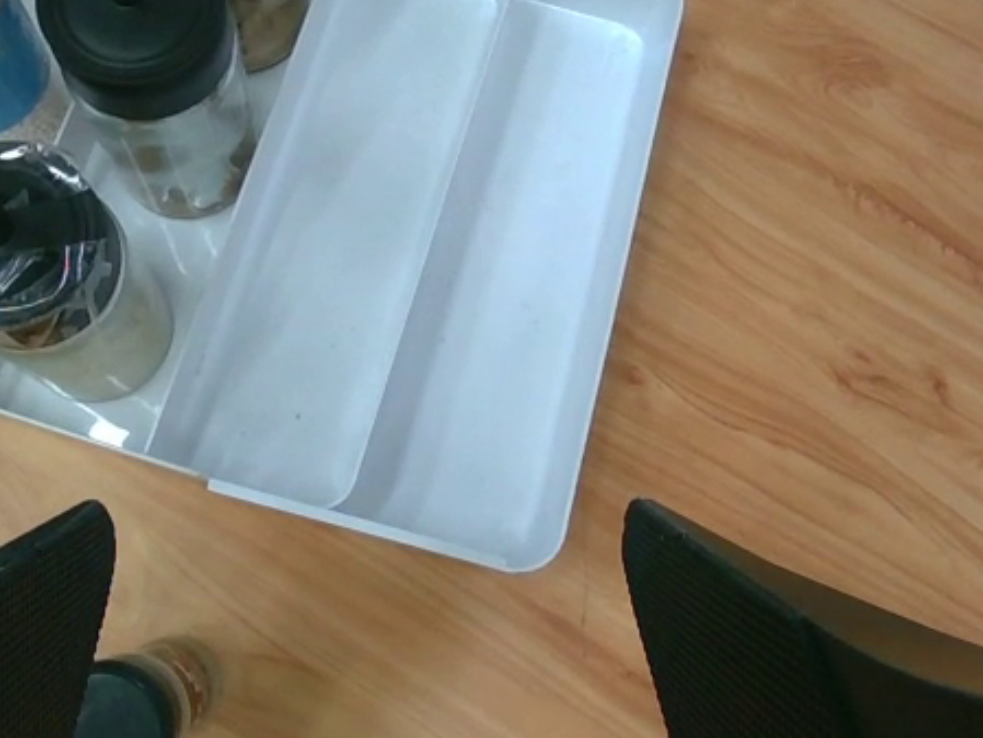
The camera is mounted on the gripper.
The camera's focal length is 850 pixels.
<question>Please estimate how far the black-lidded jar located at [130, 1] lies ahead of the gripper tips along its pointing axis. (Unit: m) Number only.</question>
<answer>0.19</answer>
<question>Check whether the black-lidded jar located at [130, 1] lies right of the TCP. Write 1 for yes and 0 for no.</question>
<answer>0</answer>
